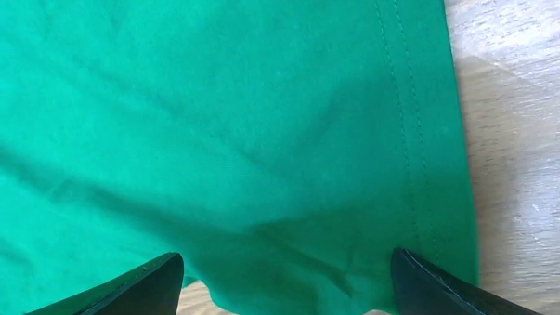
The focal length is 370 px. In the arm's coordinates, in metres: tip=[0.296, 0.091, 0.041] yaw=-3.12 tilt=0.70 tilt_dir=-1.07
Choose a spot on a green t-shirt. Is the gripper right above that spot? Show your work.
Green t-shirt: at (265, 132)
Where the gripper would land: (300, 246)
Offset right in the image ≈ -0.014 m
Offset up in the image ≈ 0.050 m
Image right, in the arm's axes = (cos(yaw), sin(yaw)) = (cos(-3.12), sin(-3.12)) = (-1.000, -0.022)
Image up, in the arm's axes = (-sin(yaw), cos(yaw)) = (0.022, -1.000)
Move = offset right × image right + offset up × image up = -0.014 × (-1.000, -0.022) + 0.050 × (0.022, -1.000) = (0.015, -0.050) m
Goal = tip + move = (0.296, 0.091) + (0.015, -0.050) = (0.311, 0.041) m
Length of the move = √(0.015² + (-0.050)²) = 0.052 m
Lined up (within 0.02 m)? 0.052 ≥ 0.02, so no
